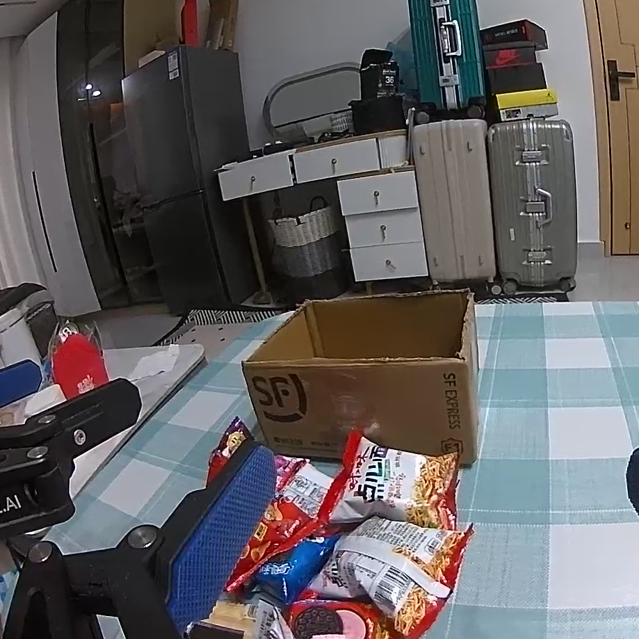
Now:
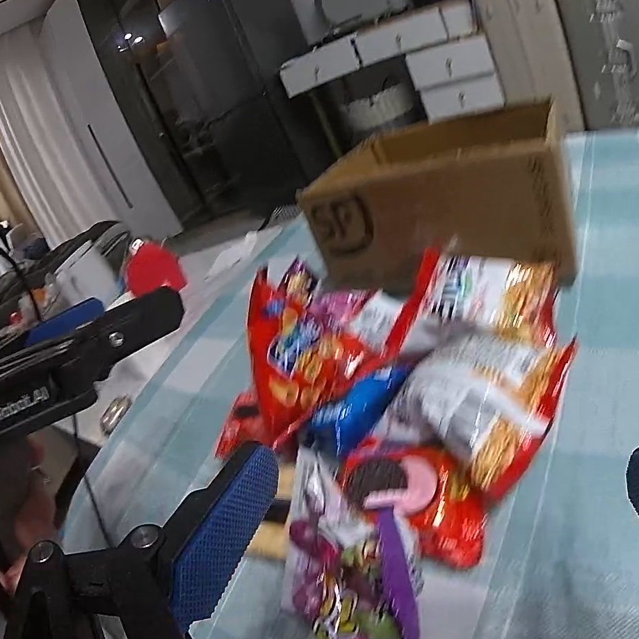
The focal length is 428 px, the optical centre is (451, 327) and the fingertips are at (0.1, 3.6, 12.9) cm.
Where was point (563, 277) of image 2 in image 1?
[465, 462]
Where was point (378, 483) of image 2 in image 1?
[320, 626]
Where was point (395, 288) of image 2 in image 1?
[321, 454]
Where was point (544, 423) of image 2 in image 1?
[447, 588]
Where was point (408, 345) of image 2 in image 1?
[336, 514]
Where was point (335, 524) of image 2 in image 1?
out of view
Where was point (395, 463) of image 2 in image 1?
[332, 612]
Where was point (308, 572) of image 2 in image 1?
out of view
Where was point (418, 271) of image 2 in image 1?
[344, 449]
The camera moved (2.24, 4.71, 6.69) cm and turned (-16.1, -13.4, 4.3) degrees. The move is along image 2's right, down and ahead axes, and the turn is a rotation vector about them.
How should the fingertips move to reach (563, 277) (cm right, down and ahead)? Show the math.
In image 1: (465, 462)
Lens distortion: too large to triangulate
Depth by eye ~ 32.2 cm
Right of the camera ~ 8.7 cm
Down from the camera ~ -3.9 cm
From the fingertips = (right, down, depth) - fingertips = (8.7, -3.9, 32.2) - (0.1, 3.6, 12.9) = (8.6, -7.5, 19.3) cm
If I closed now, would that point be between the fingertips? no
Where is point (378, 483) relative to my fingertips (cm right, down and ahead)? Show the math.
In image 1: (320, 626)
Lens distortion: too large to triangulate
Depth by eye ~ 20.3 cm
Right of the camera ~ -3.7 cm
Down from the camera ~ 7.8 cm
From the fingertips = (right, down, depth) - fingertips = (-3.7, 7.8, 20.3) - (0.1, 3.6, 12.9) = (-3.8, 4.2, 7.4) cm
If I closed now, would that point be between the fingertips? no
